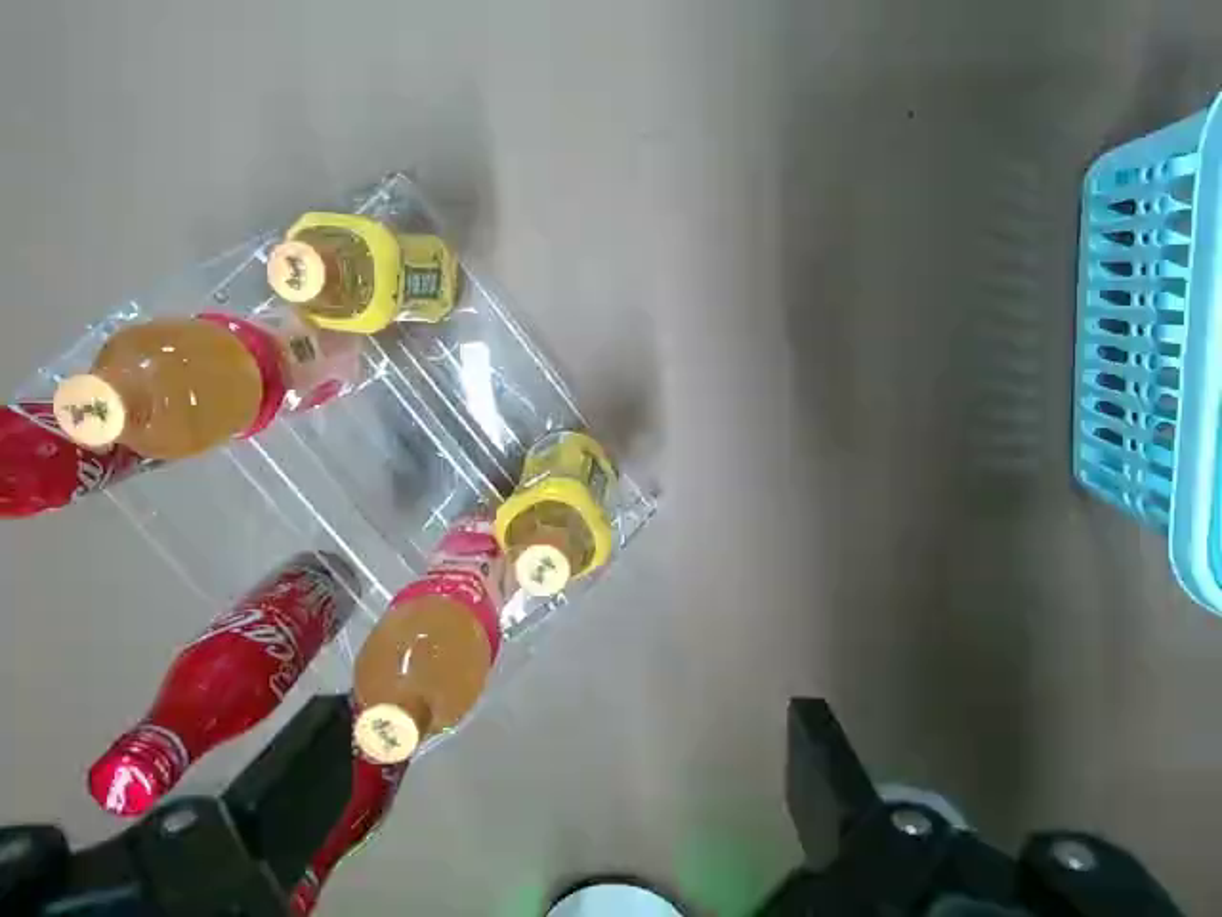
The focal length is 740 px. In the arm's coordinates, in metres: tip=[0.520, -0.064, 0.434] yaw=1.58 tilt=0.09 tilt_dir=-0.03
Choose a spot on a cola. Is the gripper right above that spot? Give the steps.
Cola: pixel (230, 673)
Where the gripper would land: (614, 413)
Gap right in the picture ~ -0.170 m
Gap up in the picture ~ -0.078 m
Picture right, in the arm's axes = (cos(yaw), sin(yaw)) = (cos(1.58), sin(1.58)) = (-0.009, 1.000)
Picture up, in the arm's axes = (-sin(yaw), cos(yaw)) = (-1.000, -0.009)
Move = gap right * picture right + gap up * picture up = -0.170 * (-0.009, 1.000) + (-0.078) * (-1.000, -0.009) = (0.080, -0.169) m
Goal = tip + move = (0.520, -0.064) + (0.080, -0.169) = (0.600, -0.233) m
Length of the move = sqrt(0.080**2 + (-0.169)**2) = 0.187 m
Lined up (within 0.02 m)? 0.187 >= 0.02, so no
